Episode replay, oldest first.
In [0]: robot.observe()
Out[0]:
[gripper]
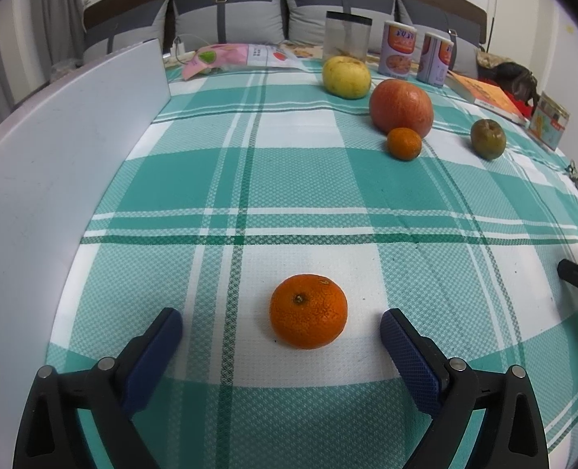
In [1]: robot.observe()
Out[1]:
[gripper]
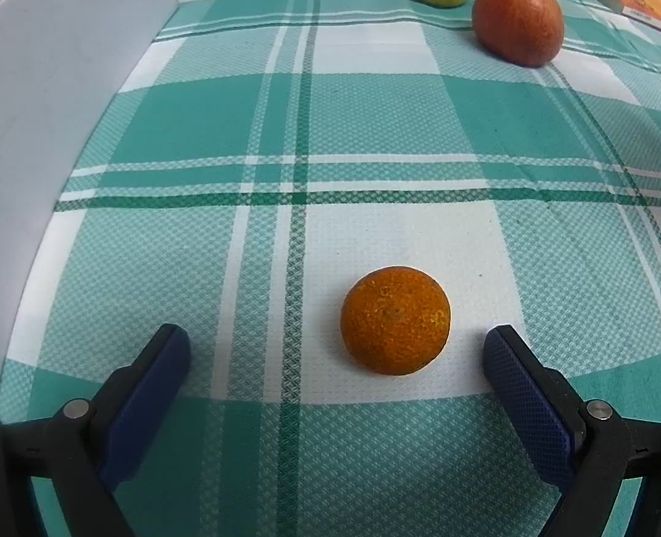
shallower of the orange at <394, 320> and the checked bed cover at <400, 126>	the orange
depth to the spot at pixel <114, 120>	0.184 meters
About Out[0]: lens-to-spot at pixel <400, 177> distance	0.181 meters
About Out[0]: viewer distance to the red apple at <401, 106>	0.189 meters
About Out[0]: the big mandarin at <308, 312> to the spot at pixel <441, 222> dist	0.123 meters
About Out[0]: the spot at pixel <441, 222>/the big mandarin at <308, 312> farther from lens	the spot at pixel <441, 222>
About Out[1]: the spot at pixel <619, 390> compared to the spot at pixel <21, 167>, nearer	the spot at pixel <619, 390>
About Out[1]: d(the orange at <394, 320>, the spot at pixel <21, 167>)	0.166 meters
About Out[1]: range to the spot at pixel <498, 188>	0.148 meters
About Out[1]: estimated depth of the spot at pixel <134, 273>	0.131 meters
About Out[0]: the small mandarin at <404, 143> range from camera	0.182 meters
